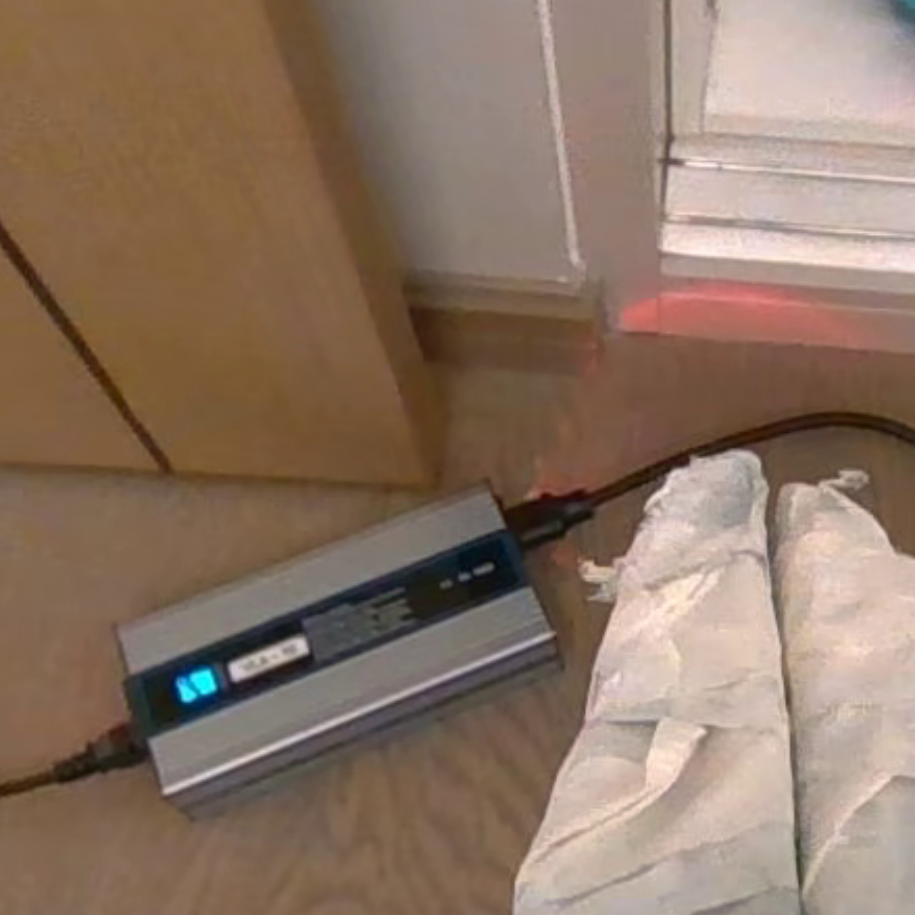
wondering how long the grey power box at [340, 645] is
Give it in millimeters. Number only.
217
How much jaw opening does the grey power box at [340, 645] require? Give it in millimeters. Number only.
107
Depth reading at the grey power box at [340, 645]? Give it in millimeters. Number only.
726
